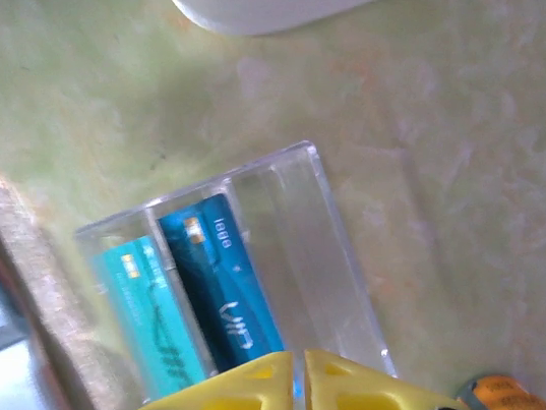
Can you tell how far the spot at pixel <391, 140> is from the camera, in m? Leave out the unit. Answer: 0.202
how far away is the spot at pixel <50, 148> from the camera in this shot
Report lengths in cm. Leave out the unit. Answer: 20.4
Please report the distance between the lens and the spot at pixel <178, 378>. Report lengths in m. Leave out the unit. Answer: 0.179
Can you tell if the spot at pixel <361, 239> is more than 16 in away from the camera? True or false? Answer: false
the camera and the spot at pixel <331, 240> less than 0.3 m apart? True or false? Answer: true
